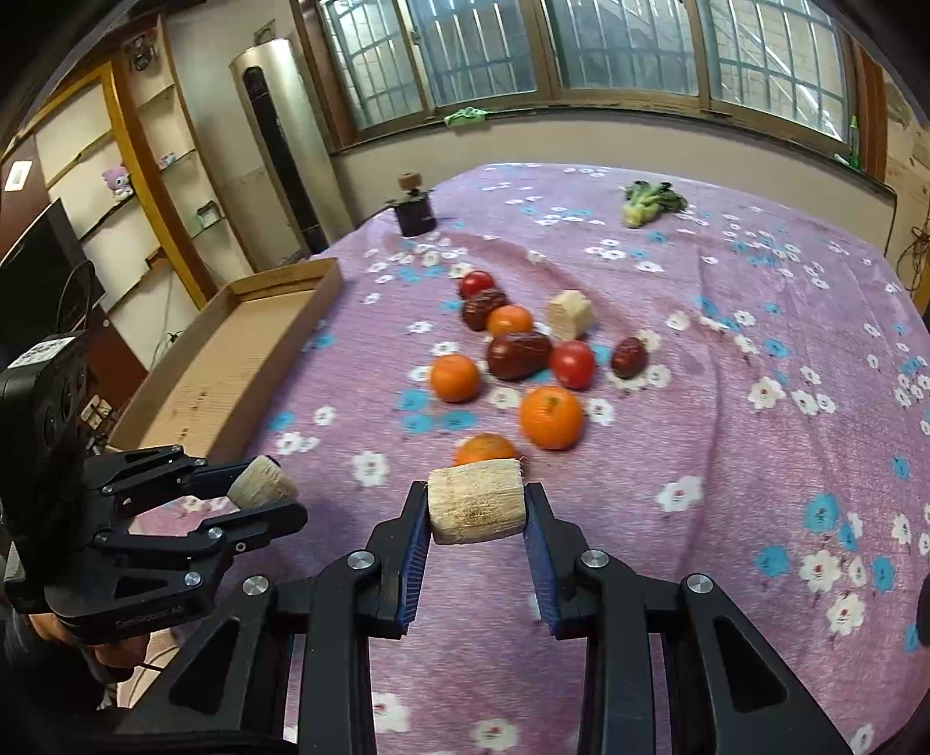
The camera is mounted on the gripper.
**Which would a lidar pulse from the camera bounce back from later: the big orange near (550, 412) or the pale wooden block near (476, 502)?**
the big orange

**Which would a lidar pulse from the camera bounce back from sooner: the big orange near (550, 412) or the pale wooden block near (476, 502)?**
the pale wooden block

